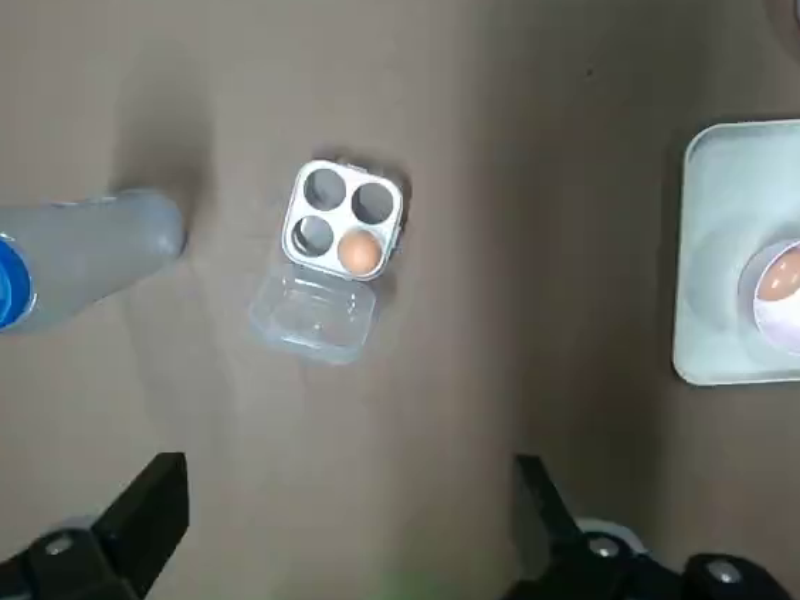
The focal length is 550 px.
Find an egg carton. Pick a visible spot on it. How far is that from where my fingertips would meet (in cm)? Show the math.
Where the fingertips would meet: pixel (353, 463), depth ≈ 15.6 cm
Egg carton: pixel (338, 199), depth ≈ 53.5 cm
Ahead = object depth − fingertip depth = 53.5 − 15.6 = 37.9 cm
Right of the fingertips ≈ -3.5 cm
Down from the fingertips ≈ -13.3 cm
Straight-line distance = √(ahead² + right² + down²) = √(37.9² + (-3.5)² + (-13.3)²) = 40.3 cm
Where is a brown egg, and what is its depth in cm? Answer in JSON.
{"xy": [787, 273], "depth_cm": 52.3}
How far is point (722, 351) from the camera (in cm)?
57.6
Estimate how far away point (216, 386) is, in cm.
60.0
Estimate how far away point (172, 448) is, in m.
0.617
